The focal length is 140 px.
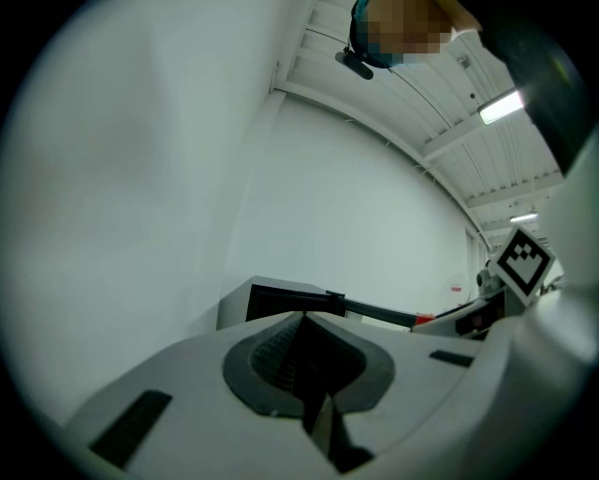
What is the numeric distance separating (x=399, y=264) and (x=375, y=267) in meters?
0.339

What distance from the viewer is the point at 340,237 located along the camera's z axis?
3.603 feet

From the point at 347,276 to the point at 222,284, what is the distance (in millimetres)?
913

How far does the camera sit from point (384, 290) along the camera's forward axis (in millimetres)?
1168

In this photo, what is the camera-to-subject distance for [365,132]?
1397mm

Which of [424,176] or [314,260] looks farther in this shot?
[424,176]

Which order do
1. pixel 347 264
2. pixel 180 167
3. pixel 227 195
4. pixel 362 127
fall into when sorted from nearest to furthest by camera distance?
1. pixel 180 167
2. pixel 227 195
3. pixel 347 264
4. pixel 362 127

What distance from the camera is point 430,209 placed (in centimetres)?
159.1

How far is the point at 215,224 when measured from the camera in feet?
2.647

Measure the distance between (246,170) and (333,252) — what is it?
2.927 ft

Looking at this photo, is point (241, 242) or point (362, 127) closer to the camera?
point (241, 242)

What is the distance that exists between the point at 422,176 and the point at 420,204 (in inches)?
23.23

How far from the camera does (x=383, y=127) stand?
1.305 metres

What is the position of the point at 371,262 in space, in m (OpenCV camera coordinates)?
(0.614, 0.193, 1.159)

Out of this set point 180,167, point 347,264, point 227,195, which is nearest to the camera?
point 180,167

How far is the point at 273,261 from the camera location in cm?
92.5

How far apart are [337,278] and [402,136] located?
6.873 ft

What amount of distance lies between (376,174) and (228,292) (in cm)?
171.4

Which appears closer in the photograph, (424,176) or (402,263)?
(402,263)

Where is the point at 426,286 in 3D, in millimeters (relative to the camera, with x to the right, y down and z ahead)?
(1557, 576, 1371)

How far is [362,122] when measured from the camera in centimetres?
132.5

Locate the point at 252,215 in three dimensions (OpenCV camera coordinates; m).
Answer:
(-0.332, -0.170, 0.921)

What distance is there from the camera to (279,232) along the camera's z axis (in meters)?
0.962
